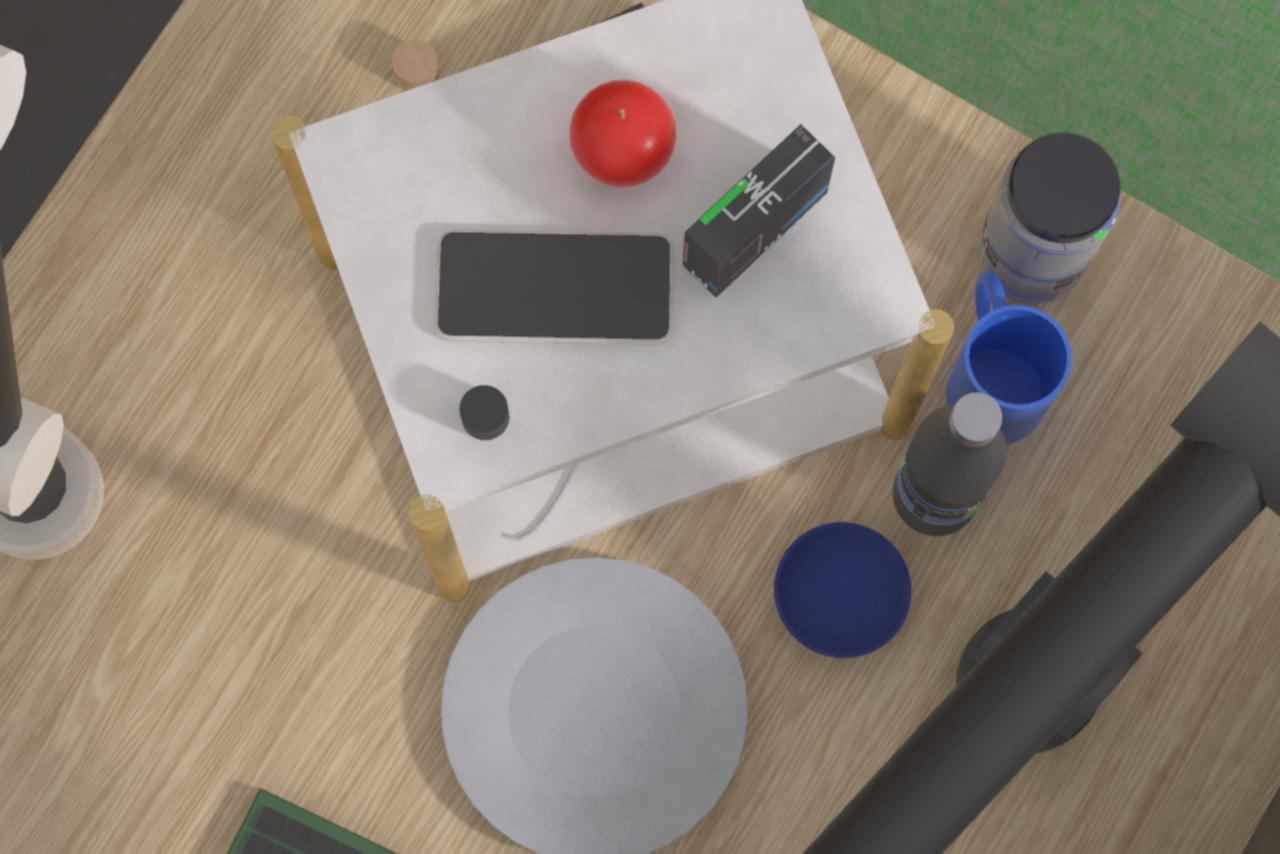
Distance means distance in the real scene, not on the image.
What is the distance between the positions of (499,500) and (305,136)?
1.051 ft

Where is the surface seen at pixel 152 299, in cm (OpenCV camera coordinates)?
(-33.9, -8.9, 192.2)

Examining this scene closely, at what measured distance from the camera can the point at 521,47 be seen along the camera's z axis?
1965 millimetres

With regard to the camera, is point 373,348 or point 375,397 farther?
point 375,397

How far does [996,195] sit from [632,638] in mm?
384

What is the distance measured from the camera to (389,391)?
64.49 inches

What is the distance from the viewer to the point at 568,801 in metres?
1.84

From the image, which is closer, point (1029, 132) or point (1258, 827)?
point (1258, 827)

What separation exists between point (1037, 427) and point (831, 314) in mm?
308

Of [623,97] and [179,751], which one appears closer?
[623,97]

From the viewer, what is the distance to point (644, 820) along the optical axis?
183.0 centimetres

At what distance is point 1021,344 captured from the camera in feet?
6.19

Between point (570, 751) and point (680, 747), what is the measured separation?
74mm

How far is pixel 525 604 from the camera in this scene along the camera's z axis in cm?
186.1

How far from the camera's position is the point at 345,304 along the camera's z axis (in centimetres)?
192.2

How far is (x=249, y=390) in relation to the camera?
1.91 metres

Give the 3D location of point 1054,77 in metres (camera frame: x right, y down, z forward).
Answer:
(0.380, -0.320, 2.532)
